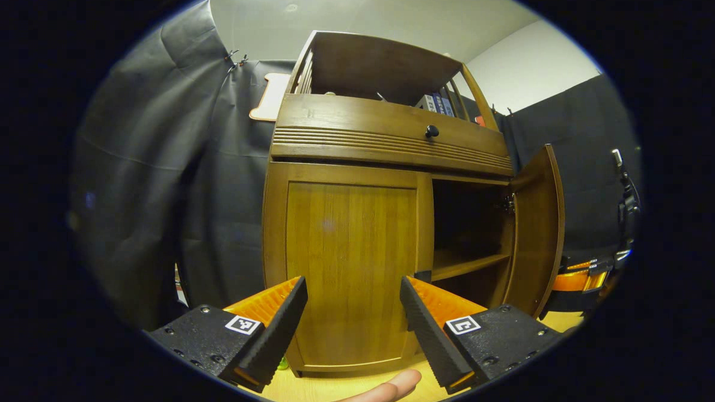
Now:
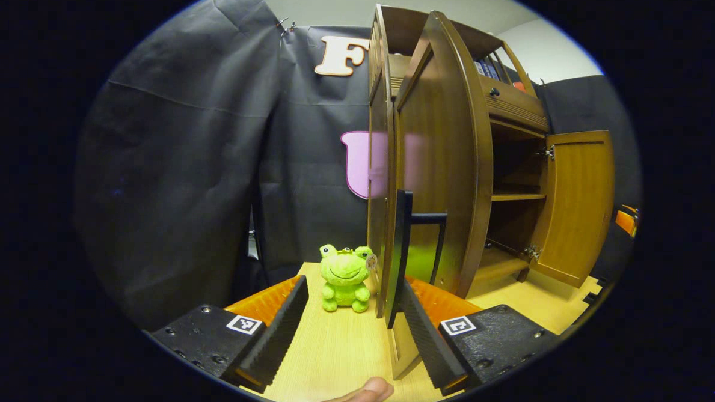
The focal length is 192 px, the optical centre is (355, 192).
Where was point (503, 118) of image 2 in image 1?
[444, 169]
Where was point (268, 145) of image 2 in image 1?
[190, 198]
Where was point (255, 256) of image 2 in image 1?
[185, 306]
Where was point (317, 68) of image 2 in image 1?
[251, 112]
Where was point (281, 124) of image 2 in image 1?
[206, 176]
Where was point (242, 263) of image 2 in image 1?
[172, 311]
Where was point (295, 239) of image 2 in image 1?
[222, 297]
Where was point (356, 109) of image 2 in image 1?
hidden
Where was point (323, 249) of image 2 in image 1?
hidden
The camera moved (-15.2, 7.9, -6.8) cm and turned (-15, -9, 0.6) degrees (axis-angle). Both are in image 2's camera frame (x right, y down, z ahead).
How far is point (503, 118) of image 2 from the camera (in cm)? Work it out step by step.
Match in image 1: (444, 169)
Lens distortion: too large to triangulate
Depth by eye ≈ 32.4 cm
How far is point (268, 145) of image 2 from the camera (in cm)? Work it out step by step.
Match in image 1: (190, 198)
Lens distortion: too large to triangulate
Depth by eye ≈ 56.7 cm
